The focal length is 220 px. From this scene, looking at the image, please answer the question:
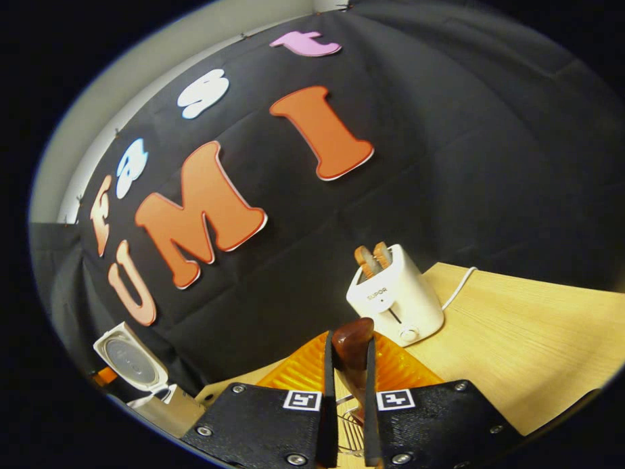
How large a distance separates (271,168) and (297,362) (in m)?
0.485

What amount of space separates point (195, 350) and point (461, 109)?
1.096 metres

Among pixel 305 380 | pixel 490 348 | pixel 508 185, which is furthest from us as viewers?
pixel 508 185

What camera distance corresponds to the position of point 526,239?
33.1 cm

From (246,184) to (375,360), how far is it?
0.500 m

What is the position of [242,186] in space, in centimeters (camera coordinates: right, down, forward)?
(-17.5, -13.2, 50.0)

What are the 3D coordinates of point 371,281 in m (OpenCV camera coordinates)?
(0.095, 0.089, 0.337)

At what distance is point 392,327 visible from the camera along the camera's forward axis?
310mm

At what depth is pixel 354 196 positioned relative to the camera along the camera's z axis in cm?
50.9

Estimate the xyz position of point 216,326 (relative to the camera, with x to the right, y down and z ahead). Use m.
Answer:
(-0.298, 0.304, 0.545)

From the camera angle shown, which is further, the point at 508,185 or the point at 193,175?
the point at 193,175

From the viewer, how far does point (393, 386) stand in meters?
0.068

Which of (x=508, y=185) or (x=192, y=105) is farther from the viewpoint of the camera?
(x=192, y=105)

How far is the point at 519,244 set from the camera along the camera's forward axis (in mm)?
351

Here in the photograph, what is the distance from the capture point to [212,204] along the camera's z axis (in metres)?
0.502

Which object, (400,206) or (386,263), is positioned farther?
(400,206)

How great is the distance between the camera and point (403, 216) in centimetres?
52.1

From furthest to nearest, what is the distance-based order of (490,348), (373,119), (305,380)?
1. (373,119)
2. (490,348)
3. (305,380)

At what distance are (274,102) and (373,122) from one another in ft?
0.906

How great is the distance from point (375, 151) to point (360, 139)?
0.171 feet

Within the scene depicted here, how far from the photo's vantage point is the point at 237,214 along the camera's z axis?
0.505 meters

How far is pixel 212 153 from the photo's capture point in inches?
19.39

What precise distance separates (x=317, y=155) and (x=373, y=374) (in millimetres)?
506
